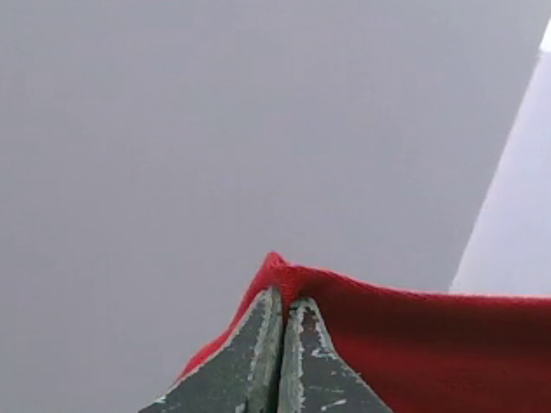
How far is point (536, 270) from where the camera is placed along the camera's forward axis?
37.90 inches

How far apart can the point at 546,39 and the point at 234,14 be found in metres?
0.55

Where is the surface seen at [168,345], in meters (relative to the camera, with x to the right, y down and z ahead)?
(-0.121, 0.159, 0.780)

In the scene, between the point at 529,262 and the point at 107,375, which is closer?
the point at 107,375

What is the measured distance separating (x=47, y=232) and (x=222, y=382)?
1.974ft

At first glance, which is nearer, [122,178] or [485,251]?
[122,178]

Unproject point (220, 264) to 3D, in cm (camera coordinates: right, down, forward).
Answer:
(-6.2, 6.6, 78.8)

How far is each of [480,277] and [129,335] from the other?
0.55m

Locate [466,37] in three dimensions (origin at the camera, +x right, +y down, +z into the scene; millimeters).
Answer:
(256, -226, 905)

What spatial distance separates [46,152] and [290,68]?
27.7cm

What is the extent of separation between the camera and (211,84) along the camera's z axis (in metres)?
0.71

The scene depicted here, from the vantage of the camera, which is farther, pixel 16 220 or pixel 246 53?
pixel 246 53

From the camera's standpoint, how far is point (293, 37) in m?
0.75

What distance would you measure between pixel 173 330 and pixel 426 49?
47.0 cm

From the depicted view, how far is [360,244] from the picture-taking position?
91.6cm

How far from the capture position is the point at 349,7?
0.78 meters

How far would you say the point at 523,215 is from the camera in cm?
99.2

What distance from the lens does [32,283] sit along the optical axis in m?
0.66

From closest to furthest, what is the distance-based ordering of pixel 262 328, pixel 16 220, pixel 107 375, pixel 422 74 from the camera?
pixel 262 328 < pixel 16 220 < pixel 107 375 < pixel 422 74

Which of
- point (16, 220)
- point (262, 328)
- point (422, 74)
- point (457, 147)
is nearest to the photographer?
point (262, 328)

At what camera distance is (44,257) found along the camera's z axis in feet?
2.18

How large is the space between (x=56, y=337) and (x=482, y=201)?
651 millimetres

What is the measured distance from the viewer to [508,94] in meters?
0.99
